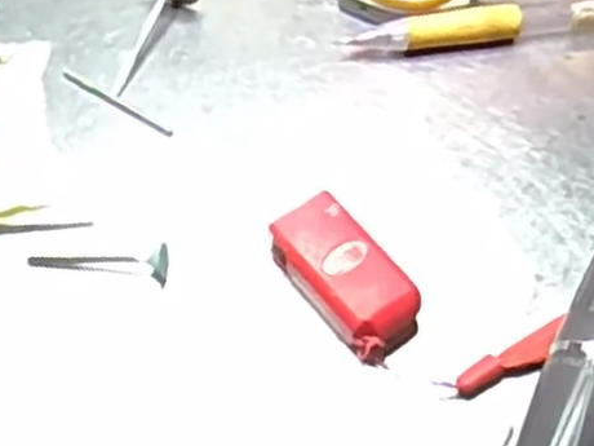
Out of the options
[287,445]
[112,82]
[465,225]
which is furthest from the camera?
[112,82]

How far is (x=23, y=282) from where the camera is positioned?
0.281 m

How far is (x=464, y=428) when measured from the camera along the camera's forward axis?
254 millimetres

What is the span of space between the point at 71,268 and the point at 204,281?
0.124 feet

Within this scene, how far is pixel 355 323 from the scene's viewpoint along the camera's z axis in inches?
10.11

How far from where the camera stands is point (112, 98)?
12.53 inches

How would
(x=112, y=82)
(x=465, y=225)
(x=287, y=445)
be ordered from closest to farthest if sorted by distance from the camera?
(x=287, y=445), (x=465, y=225), (x=112, y=82)

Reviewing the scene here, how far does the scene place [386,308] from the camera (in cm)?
25.9

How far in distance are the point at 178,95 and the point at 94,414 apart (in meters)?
0.110

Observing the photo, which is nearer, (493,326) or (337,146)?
(493,326)

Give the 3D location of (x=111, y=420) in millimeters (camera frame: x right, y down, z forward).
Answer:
(-49, 52, 262)

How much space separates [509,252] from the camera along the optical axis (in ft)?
0.937

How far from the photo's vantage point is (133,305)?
279mm

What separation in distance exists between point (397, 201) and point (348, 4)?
78mm

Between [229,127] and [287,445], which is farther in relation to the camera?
[229,127]

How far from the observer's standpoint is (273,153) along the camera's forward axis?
30.8 cm

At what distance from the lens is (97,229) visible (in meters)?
0.291

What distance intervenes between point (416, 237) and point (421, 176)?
0.88 inches

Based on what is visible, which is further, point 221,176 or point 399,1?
point 399,1

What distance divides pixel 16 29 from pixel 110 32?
32 mm

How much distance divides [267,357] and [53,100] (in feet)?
0.370

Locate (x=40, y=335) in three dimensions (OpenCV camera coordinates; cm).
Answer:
(-7.0, 3.1, 27.3)

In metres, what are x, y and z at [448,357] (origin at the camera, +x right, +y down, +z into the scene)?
(0.042, 0.037, 0.267)
